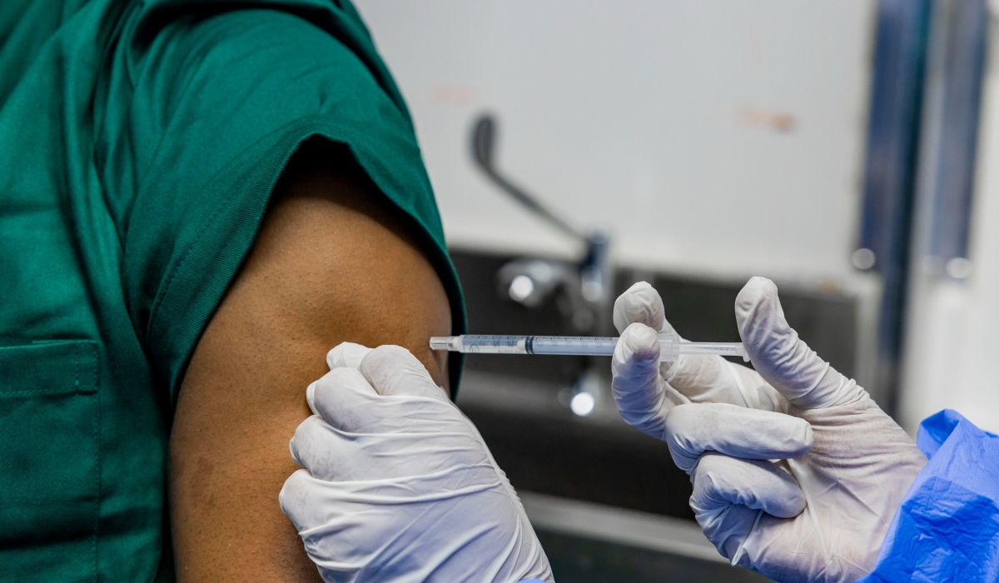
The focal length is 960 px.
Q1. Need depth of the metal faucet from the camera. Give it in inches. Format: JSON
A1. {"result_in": 35.4}

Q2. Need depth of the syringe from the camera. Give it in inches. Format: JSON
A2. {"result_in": 16.2}

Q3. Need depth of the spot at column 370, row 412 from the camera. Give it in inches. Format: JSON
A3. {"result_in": 15.2}

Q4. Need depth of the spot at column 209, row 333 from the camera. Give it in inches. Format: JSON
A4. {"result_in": 15.9}

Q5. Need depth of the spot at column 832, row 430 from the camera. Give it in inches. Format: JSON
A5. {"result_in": 15.6}

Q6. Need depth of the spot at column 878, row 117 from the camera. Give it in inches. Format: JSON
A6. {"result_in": 37.1}

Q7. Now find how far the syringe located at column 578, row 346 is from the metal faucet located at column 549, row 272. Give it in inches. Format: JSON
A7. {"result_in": 19.3}

